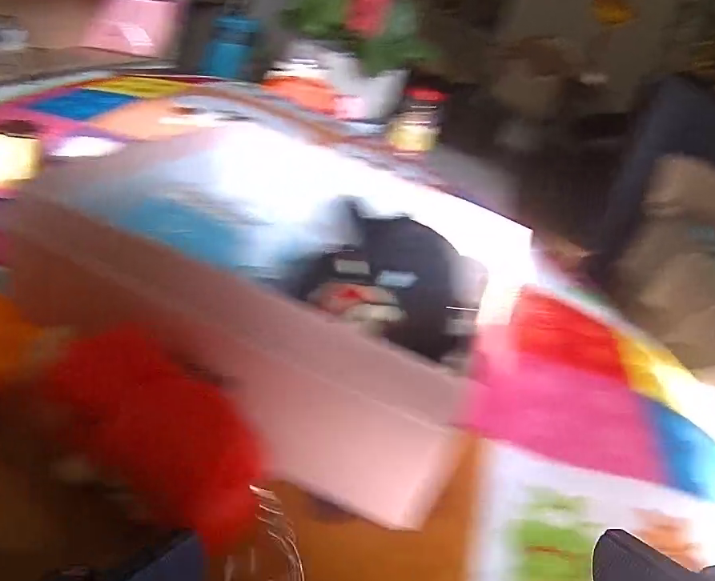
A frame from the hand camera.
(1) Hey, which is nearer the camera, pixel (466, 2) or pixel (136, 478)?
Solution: pixel (136, 478)
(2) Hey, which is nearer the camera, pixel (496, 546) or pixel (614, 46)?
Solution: pixel (496, 546)
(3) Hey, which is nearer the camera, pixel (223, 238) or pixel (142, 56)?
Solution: pixel (223, 238)
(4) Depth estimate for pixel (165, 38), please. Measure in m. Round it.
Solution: 2.3
